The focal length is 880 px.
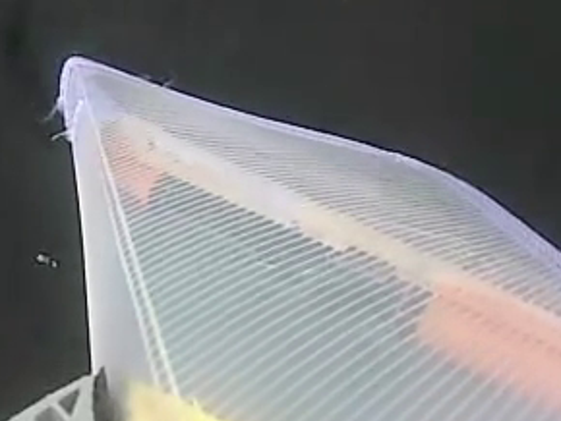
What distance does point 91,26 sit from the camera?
276 mm

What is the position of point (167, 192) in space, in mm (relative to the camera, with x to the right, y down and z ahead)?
(-30, -5, 231)

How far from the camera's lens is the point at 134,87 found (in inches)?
10.59

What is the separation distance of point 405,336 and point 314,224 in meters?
0.042

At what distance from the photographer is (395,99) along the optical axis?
299mm

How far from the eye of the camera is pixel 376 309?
22.8 cm

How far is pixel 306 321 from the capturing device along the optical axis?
213 millimetres

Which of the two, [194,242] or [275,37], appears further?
[275,37]

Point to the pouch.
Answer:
(380, 311)

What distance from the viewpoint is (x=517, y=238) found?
288 millimetres

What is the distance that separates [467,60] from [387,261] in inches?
3.66

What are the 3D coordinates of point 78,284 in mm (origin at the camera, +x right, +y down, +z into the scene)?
(-63, 23, 268)

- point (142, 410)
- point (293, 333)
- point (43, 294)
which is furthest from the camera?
point (43, 294)

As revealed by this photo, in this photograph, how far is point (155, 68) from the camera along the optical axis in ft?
0.918

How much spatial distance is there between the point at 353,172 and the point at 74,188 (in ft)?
0.283

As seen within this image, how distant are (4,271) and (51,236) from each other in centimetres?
1.8

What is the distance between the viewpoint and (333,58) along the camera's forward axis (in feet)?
0.968
